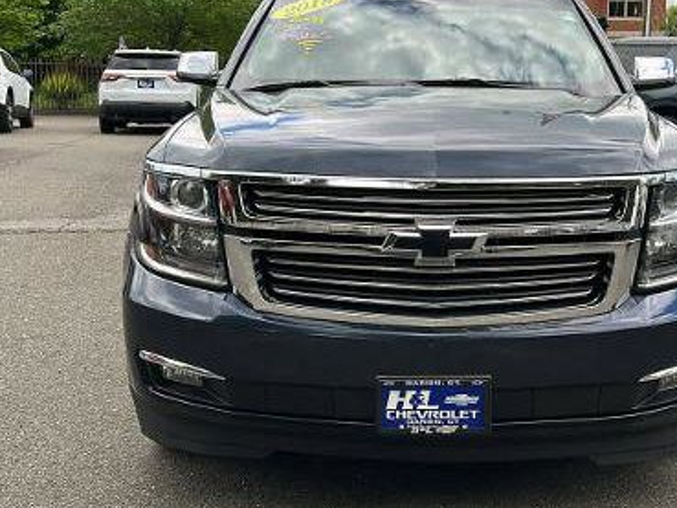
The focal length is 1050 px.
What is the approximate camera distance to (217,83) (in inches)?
183

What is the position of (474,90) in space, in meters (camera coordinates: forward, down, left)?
(4.13, -0.65, -0.54)

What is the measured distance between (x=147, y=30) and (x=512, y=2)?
2982 centimetres

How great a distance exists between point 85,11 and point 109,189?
74.5 ft

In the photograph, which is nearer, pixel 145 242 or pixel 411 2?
pixel 145 242

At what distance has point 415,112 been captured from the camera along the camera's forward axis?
11.9ft

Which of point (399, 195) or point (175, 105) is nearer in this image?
point (399, 195)

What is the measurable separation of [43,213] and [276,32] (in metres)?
6.21

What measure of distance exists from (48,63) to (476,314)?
121ft

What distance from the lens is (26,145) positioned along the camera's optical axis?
18.9 meters

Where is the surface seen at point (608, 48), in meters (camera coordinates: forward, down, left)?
(4.68, -0.94, -1.23)

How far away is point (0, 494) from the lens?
12.4ft

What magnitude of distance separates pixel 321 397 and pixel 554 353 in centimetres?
71

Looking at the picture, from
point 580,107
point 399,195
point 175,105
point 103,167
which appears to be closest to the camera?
point 399,195

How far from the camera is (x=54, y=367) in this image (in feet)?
17.4

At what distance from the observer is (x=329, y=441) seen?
3.23 meters

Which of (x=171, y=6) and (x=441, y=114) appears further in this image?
(x=171, y=6)

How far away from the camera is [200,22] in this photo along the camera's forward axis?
33.6m

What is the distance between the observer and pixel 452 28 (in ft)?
15.3

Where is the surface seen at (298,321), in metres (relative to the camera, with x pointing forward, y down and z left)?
(3.18, 0.20, 0.12)

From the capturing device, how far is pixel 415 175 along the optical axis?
10.3 feet

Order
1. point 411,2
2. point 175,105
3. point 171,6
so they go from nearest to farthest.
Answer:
1. point 411,2
2. point 175,105
3. point 171,6

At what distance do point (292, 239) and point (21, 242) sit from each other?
6.10 metres
